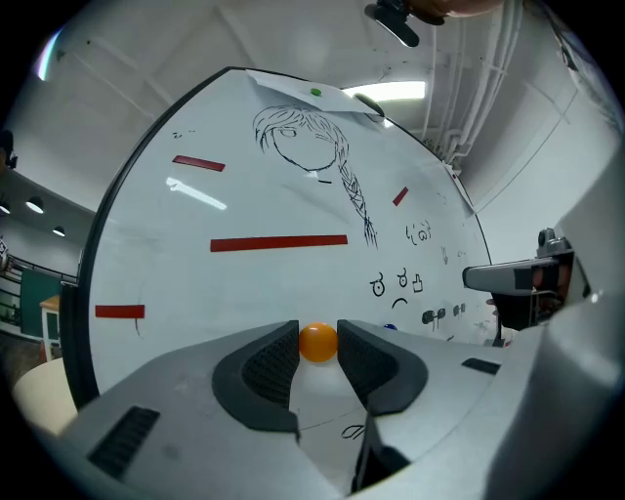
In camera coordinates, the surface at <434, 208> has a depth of 280 millimetres.
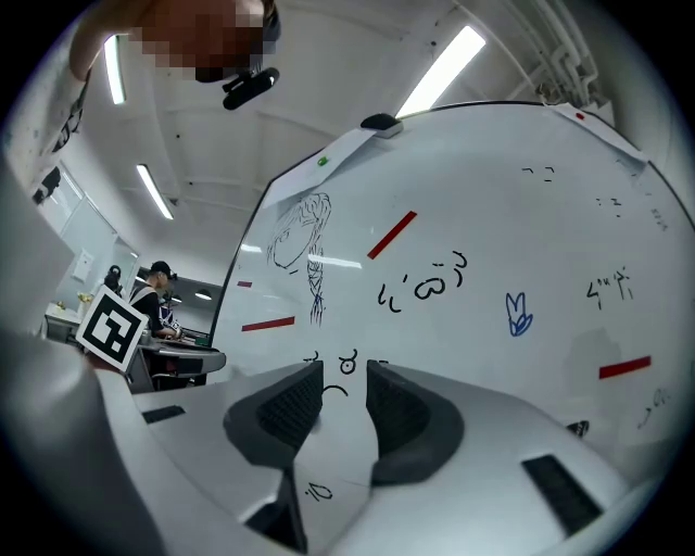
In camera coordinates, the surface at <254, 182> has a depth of 2540 millimetres.
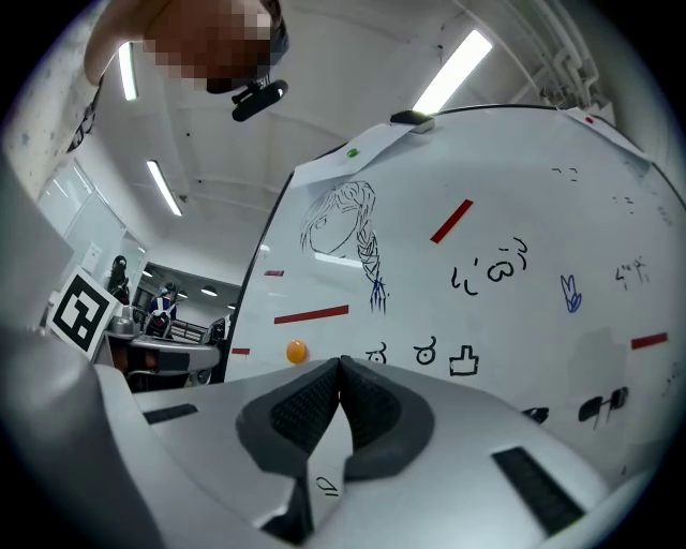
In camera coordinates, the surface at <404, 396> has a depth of 57 millimetres.
